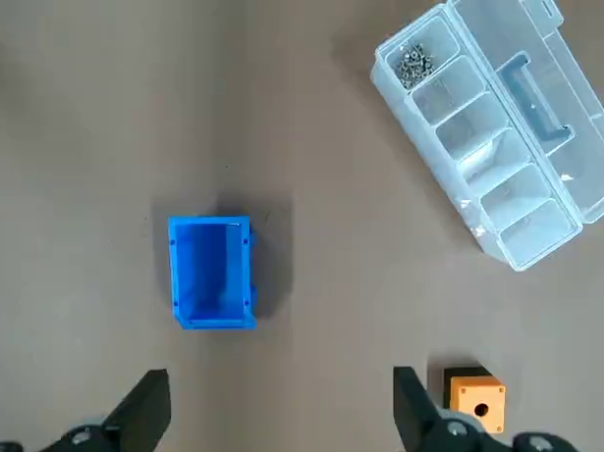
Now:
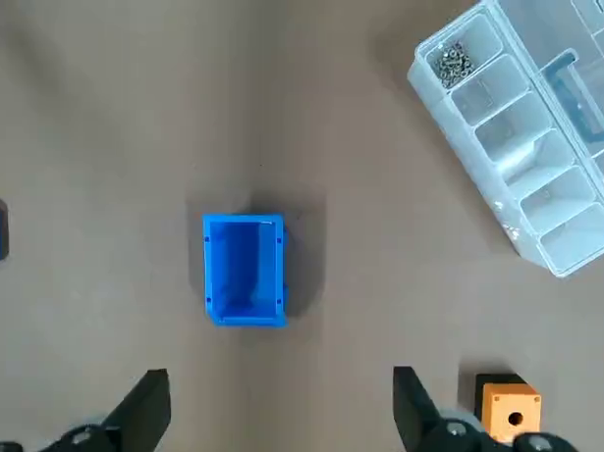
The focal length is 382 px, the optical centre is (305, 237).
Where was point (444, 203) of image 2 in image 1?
[409, 201]
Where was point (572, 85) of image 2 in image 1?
[526, 86]
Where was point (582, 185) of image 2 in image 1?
[538, 182]
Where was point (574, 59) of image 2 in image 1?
[526, 61]
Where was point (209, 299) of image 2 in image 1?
[176, 303]
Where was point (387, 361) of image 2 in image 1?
[361, 360]
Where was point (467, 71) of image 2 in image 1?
[428, 71]
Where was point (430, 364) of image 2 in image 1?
[399, 360]
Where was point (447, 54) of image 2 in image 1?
[408, 55]
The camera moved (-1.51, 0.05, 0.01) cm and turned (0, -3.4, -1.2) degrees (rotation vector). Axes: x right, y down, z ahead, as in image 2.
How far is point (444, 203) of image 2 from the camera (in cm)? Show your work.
In image 1: (409, 201)
Lens distortion: small
Without the rotation = (409, 201) rotated by (0, 3.4, 1.2) degrees = (435, 203)
Parallax in x = 435 − 444 = -9 px, too small to triangulate
Depth by eye ≈ 58.8 cm
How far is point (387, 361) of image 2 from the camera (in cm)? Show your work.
In image 1: (361, 360)
Lens distortion: small
Without the rotation = (361, 360) rotated by (0, 3.4, 1.2) degrees = (382, 363)
Parallax in x = 382 − 387 = -5 px, too small to triangulate
Depth by eye ≈ 62.3 cm
